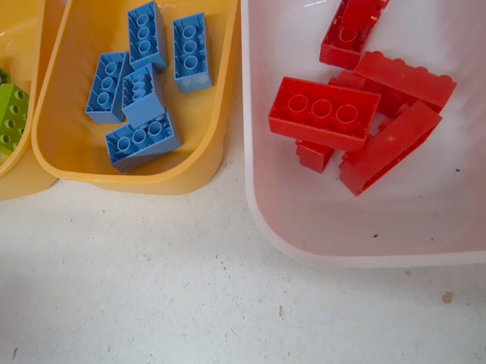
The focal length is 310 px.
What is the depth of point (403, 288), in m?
0.217
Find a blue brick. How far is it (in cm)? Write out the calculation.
Location: (135, 143)
Edges: (109, 156), (173, 126)
Apparent size = sqrt((173 - 109)^2 + (156 - 126)^2) = 71 px
Actual size ≈ 6.5 cm
Depth = focal length * actual size / apparent size = 310 * 6.5 / 71 = 28.4 cm
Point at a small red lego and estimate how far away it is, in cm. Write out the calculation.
Location: (323, 114)
Edges: (272, 105), (371, 124)
Apparent size = sqrt((371 - 272)^2 + (124 - 105)^2) = 101 px
Actual size ≈ 6.4 cm
Depth = focal length * actual size / apparent size = 310 * 6.4 / 101 = 19.6 cm
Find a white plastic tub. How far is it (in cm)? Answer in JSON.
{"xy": [437, 214], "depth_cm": 22.0}
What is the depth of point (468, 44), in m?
0.220
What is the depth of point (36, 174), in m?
0.291
